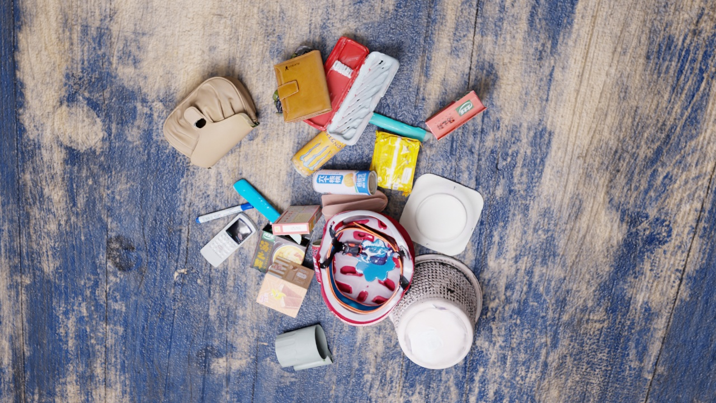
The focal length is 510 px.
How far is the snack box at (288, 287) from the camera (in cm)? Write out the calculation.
Endpoints: (294, 262), (274, 309)
Real size ≈ 11.4 cm
Size in pixels = √((294 - 274)² + (309 - 262)²) = 51 px
Depth = focal length · real size / size in pixels = 510 · 11.4 / 51 = 114.0 cm
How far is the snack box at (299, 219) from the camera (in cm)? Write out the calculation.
Endpoints: (274, 221), (318, 219)
Real size ≈ 9.5 cm
Size in pixels = √((318 - 274)² + (221 - 219)²) = 44 px
Depth = focal length · real size / size in pixels = 510 · 9.5 / 44 = 110.1 cm
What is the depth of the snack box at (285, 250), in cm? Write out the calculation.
Endpoints: (257, 246), (304, 258)
Real size ≈ 11.5 cm
Size in pixels = √((304 - 257)² + (258 - 246)²) = 49 px
Depth = focal length · real size / size in pixels = 510 · 11.5 / 49 = 119.7 cm
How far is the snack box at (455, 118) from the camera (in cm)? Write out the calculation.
Endpoints: (430, 131), (479, 98)
Real size ≈ 12.0 cm
Size in pixels = √((479 - 430)² + (131 - 98)²) = 59 px
Depth = focal length · real size / size in pixels = 510 · 12.0 / 59 = 103.7 cm
